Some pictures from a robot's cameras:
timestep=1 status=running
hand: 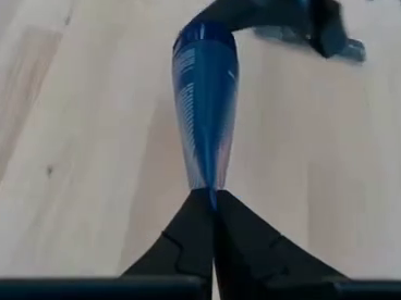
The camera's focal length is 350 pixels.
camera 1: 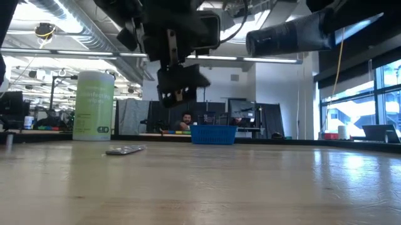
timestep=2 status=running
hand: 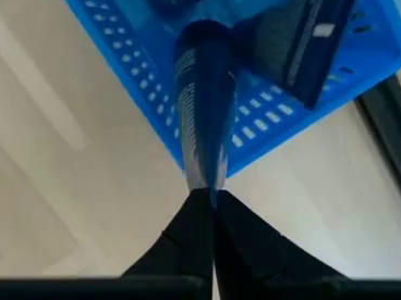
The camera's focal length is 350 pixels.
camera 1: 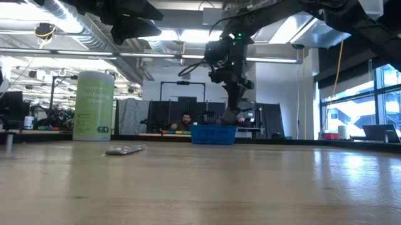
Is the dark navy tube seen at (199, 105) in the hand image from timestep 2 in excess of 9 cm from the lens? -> yes
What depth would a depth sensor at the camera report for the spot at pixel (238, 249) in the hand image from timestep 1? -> 7.3 cm
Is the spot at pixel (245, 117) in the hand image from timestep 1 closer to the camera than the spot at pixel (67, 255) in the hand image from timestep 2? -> no
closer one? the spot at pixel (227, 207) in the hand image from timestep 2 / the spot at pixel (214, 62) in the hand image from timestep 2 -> the spot at pixel (227, 207) in the hand image from timestep 2
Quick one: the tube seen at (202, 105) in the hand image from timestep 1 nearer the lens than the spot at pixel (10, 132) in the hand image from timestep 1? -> yes
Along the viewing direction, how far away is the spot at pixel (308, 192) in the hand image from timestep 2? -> 23.4 cm
